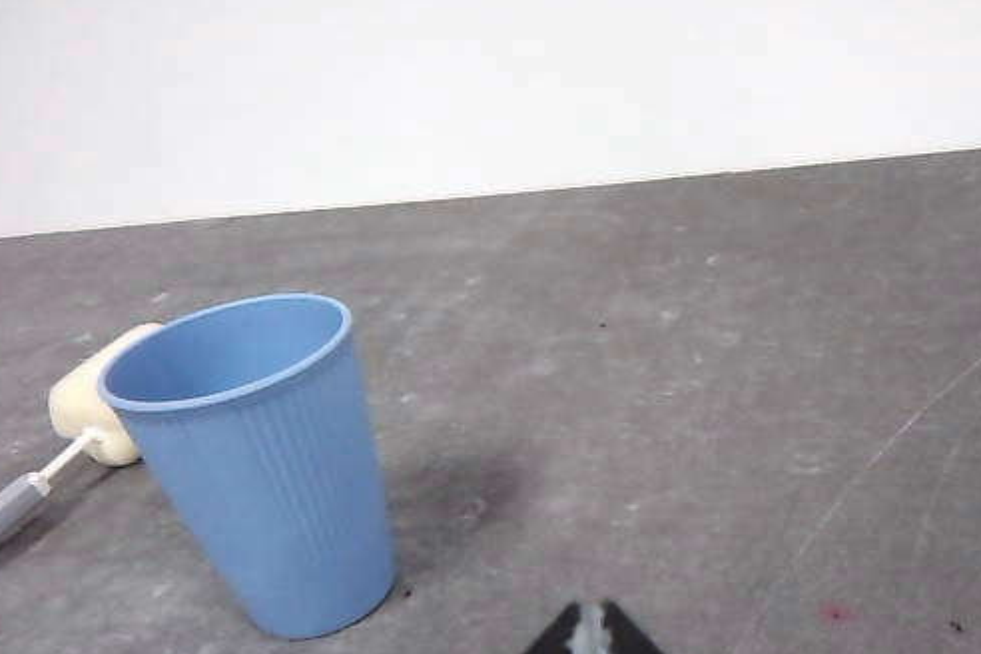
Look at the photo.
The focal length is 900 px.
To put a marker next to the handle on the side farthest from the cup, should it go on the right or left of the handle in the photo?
left
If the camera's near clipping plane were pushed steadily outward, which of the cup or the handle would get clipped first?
the cup
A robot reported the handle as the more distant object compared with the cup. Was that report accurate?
yes
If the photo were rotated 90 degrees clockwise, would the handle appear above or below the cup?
above
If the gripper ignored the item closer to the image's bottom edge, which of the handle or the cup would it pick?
the cup
